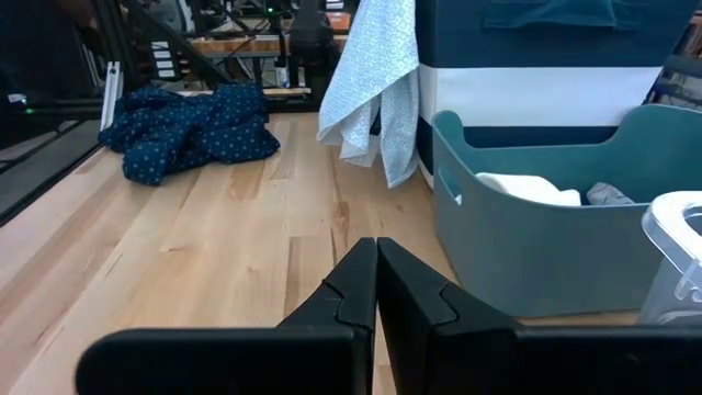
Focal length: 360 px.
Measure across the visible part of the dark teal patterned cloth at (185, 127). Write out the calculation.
True size ≈ 25.5 cm
Edge pixels: (108, 146), (265, 108)
Size in the image = √((265 - 108)² + (146 - 108)²) = 162 px
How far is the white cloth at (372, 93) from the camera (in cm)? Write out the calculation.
True size ≈ 10.3 cm
Edge pixels: (326, 92), (418, 94)
Size in the image = √((418 - 326)² + (94 - 92)²) = 92 px
Distance from the camera = focal length · true size / size in the image = 360 · 10.3 / 92 = 40.3 cm
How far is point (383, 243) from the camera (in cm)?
10.2
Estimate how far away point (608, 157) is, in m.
0.395
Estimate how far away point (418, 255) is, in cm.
34.9
